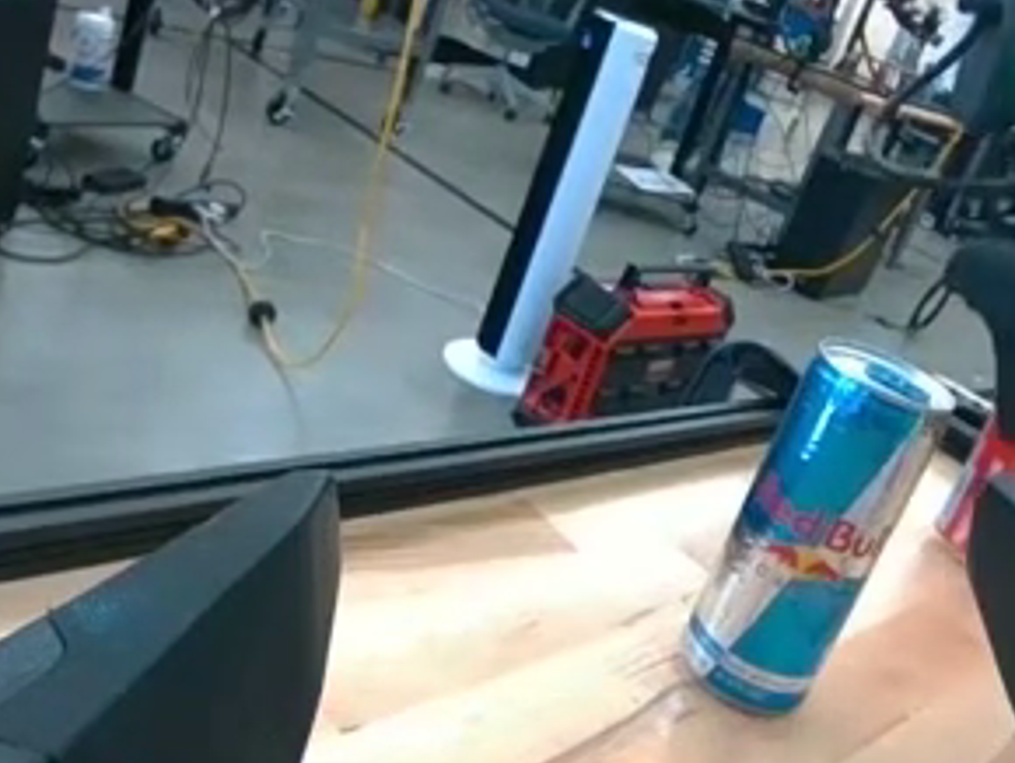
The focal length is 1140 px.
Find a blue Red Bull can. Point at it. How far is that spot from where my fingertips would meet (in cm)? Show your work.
Where the fingertips would meet: pixel (661, 525), depth ~ 11.0 cm
Blue Red Bull can: pixel (820, 526), depth ~ 38.8 cm
Ahead = object depth - fingertip depth = 38.8 - 11.0 = 27.8 cm
Right of the fingertips ~ 8.1 cm
Down from the fingertips ~ 4.9 cm
Straight-line distance = sqrt(ahead**2 + right**2 + down**2) = sqrt(27.8**2 + 8.1**2 + 4.9**2) = 29.4 cm
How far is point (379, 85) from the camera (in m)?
4.99
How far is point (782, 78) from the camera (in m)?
4.49
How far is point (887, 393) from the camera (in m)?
0.38
